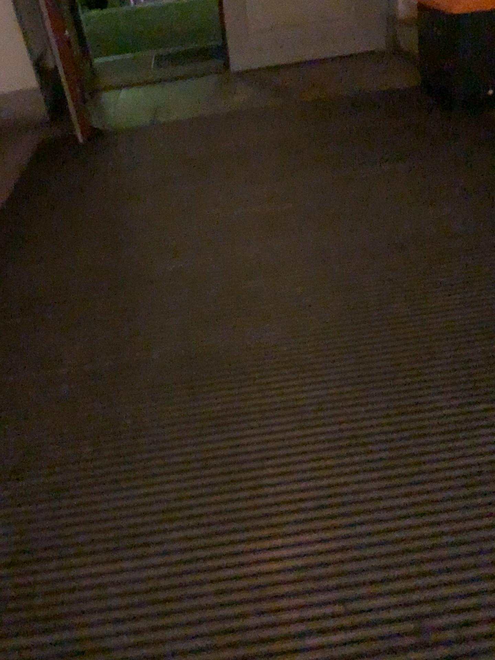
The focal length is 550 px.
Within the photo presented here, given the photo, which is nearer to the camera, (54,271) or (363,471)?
(363,471)

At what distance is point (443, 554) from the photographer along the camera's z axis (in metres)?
1.38

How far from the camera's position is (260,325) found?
2.21 metres

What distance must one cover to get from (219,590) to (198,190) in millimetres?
2467

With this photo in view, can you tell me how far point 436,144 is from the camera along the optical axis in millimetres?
3486

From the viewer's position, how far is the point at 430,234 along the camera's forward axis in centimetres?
262

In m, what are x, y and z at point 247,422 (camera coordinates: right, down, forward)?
(0.00, 0.33, 1.81)

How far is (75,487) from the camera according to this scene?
1.68m

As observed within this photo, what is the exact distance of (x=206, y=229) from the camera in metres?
2.92

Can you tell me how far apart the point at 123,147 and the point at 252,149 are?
3.48 ft

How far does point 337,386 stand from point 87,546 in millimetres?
923

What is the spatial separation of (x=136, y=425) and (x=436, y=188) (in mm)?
2096

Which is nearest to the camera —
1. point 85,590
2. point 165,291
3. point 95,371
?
point 85,590

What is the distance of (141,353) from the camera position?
84.7 inches

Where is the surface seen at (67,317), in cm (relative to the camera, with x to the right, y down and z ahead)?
(-78, -3, 241)

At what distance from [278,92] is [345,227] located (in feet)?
8.27

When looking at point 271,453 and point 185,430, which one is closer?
point 271,453

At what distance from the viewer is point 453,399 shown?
1773 mm

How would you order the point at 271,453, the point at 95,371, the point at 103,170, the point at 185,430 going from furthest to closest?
the point at 103,170 → the point at 95,371 → the point at 185,430 → the point at 271,453

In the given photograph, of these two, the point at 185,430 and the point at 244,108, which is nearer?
the point at 185,430

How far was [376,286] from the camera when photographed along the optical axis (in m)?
2.33

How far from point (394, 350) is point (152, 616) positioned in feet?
3.86

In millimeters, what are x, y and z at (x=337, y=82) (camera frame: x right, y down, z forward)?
(793, -2086, 4797)
